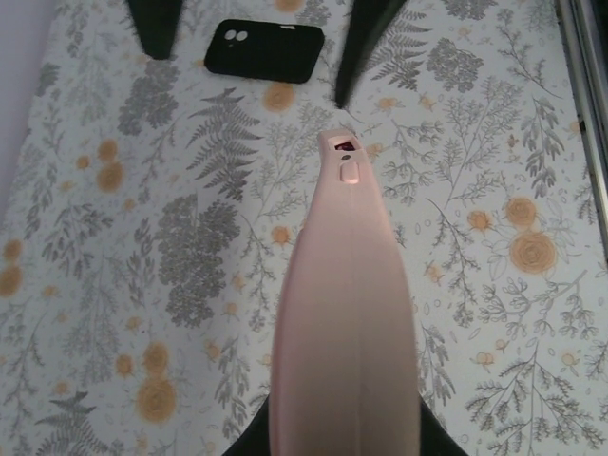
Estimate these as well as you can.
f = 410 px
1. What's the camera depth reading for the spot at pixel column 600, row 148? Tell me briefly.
The spot at pixel column 600, row 148 appears at a camera distance of 14.6 inches.
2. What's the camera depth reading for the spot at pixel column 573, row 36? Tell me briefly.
The spot at pixel column 573, row 36 appears at a camera distance of 16.2 inches.
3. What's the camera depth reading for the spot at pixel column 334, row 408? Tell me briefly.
The spot at pixel column 334, row 408 appears at a camera distance of 2.4 inches.
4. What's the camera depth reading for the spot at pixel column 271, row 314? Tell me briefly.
The spot at pixel column 271, row 314 appears at a camera distance of 16.7 inches.
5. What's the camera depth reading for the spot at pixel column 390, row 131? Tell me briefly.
The spot at pixel column 390, row 131 appears at a camera distance of 17.4 inches.
